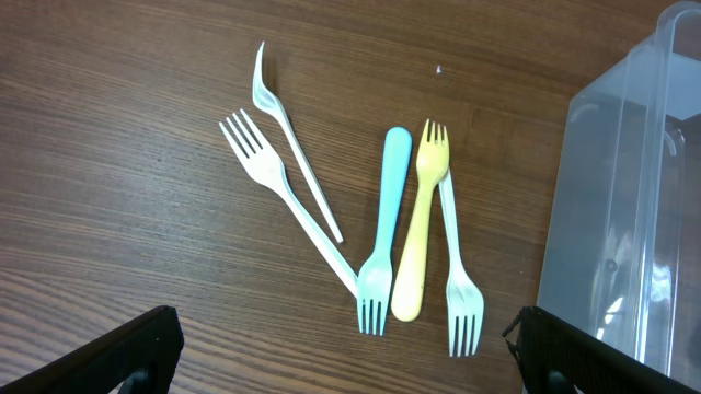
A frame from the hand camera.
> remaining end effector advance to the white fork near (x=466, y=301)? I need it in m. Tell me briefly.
0.131 metres.
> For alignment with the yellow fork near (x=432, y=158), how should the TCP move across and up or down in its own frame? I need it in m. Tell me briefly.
It's 0.064 metres right and 0.024 metres down.
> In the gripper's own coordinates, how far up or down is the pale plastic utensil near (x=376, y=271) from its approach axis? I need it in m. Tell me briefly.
Move the gripper 0.091 metres down.
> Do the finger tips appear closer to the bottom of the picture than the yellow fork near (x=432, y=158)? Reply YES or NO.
YES.
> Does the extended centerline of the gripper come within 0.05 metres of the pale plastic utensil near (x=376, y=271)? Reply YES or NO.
NO
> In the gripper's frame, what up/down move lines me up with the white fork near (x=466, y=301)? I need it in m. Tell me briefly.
It's 0.112 metres down in the gripper's frame.
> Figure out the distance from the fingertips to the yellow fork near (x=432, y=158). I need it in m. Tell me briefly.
That's about 0.208 metres.
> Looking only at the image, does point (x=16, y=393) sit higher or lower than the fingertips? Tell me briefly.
In the image, point (x=16, y=393) appears lower than the fingertips.
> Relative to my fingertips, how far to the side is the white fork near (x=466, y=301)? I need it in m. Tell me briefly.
Approximately 0.085 metres right.
